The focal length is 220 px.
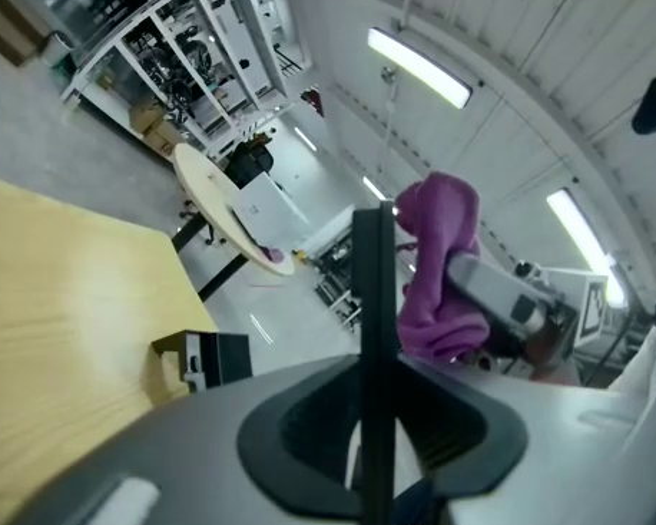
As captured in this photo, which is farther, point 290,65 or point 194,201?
point 290,65

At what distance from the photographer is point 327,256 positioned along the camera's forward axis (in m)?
4.655

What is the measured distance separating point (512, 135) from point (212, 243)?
3242mm

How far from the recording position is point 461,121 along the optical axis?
1.679 m

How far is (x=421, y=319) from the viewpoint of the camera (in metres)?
0.127

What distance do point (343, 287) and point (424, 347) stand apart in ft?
14.785

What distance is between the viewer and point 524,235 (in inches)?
75.04

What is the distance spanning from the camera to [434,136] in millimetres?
2205

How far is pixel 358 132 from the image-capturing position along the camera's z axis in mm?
3708

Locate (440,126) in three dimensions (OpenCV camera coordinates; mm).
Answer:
(1241, -1578, 2003)

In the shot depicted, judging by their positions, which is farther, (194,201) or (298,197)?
(298,197)

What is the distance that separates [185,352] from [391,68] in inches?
119.72

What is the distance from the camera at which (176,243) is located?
1.015 m

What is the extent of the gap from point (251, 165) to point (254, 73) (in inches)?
179.52

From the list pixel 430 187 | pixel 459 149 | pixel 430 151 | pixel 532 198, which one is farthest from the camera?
pixel 430 151

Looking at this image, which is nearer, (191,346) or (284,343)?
(191,346)

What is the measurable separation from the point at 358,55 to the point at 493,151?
2.184 metres

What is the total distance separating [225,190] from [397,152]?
2.609 metres

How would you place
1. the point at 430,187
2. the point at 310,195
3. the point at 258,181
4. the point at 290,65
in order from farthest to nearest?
the point at 290,65 > the point at 310,195 > the point at 258,181 > the point at 430,187

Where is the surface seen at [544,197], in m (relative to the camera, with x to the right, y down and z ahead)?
(2.008, -0.613, 1.356)

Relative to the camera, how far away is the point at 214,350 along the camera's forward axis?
0.275 meters

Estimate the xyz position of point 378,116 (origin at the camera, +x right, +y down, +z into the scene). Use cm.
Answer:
(72.4, -229.5, 292.4)

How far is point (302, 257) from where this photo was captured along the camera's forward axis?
4.783m
